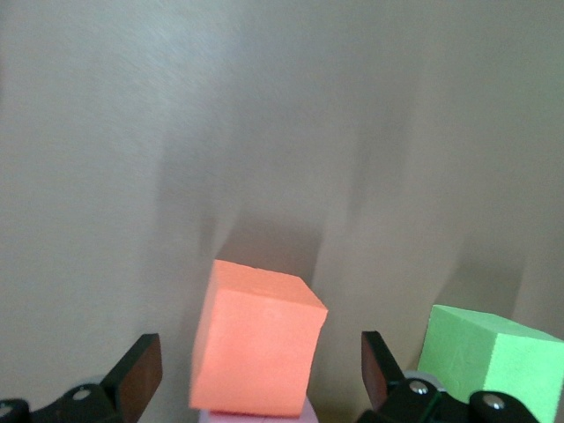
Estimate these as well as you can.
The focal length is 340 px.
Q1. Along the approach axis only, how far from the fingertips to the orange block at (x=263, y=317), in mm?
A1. 6 mm

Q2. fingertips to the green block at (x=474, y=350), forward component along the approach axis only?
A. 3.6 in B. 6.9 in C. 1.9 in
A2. C. 1.9 in

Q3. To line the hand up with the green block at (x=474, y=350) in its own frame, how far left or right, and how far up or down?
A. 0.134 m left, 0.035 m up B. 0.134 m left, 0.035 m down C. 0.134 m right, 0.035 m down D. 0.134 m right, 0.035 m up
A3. C. 0.134 m right, 0.035 m down

